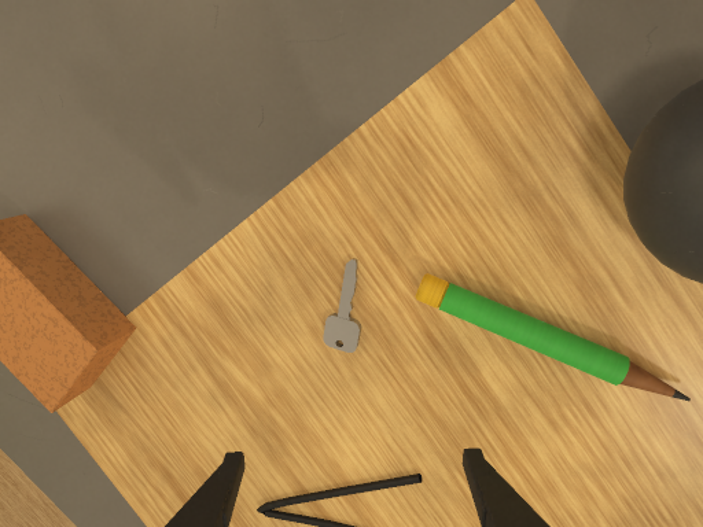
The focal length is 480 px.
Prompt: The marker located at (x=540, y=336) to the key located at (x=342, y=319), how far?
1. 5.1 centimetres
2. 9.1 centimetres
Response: 2

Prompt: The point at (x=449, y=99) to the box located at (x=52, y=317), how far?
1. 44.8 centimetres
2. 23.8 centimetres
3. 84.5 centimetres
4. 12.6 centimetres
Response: 2

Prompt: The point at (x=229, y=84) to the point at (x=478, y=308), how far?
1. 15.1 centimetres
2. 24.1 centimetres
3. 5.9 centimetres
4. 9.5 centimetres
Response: 1

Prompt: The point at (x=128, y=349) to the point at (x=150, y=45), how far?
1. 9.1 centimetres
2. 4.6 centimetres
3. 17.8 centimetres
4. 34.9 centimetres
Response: 3

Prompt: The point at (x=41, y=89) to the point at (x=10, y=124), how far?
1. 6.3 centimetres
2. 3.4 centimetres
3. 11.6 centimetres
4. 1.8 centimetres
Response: 2

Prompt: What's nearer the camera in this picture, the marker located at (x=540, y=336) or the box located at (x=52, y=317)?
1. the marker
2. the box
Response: 1

